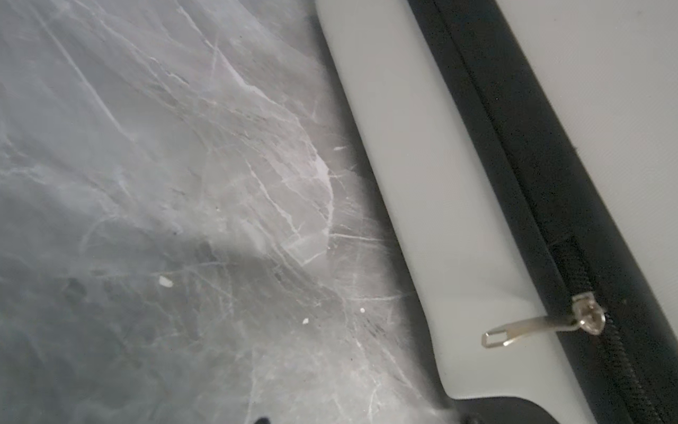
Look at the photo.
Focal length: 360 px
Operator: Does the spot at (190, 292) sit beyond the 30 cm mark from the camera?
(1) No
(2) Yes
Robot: 1
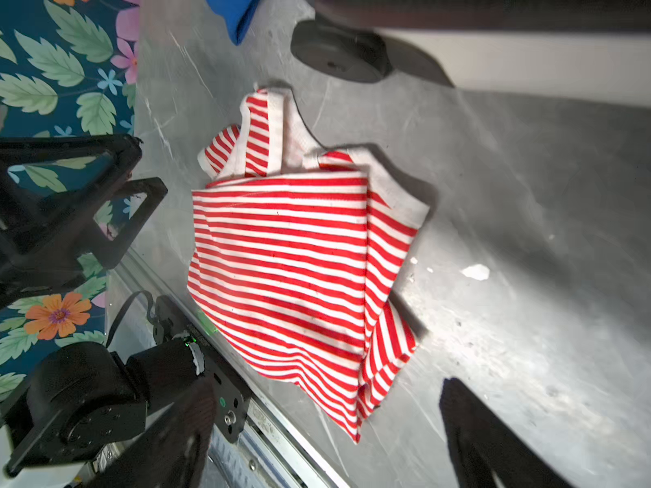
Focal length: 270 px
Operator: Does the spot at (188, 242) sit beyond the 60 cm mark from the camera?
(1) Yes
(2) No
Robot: 2
